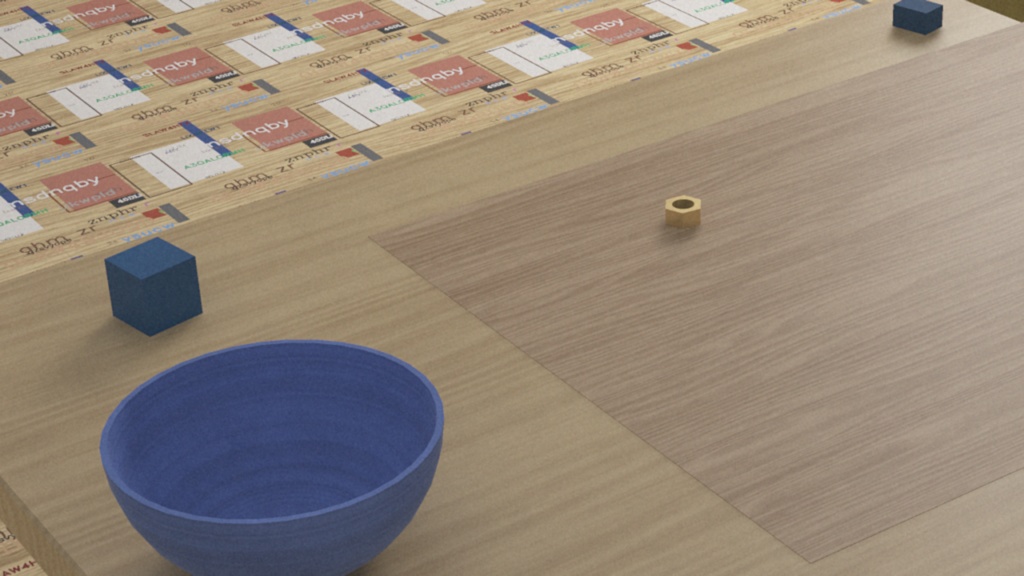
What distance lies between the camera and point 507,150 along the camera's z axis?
1326mm

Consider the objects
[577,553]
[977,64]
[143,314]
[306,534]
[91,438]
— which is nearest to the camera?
[306,534]

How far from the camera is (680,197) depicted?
123.6cm

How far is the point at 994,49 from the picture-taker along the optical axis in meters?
1.424

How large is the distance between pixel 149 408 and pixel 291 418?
0.224 feet

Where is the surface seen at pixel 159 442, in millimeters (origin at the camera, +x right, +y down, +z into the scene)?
(-157, 69, 988)

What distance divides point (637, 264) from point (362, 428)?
24.1cm

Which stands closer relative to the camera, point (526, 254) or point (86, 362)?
point (86, 362)

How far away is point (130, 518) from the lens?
3.018 ft

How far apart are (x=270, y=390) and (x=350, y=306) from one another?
0.523 feet

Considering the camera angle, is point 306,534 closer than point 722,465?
Yes

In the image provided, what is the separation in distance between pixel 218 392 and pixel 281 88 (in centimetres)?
204.2

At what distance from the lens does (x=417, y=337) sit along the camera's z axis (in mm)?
1134

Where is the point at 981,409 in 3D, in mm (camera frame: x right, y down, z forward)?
(221, 57, 1047)

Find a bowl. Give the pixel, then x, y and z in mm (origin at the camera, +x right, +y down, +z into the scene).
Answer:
(275, 457), at (-108, 77, 1013)

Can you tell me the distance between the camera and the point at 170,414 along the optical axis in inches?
39.12

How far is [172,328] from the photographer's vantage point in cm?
115.5

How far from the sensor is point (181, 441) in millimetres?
996

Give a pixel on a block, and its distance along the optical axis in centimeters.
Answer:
(918,16), 144.9 centimeters
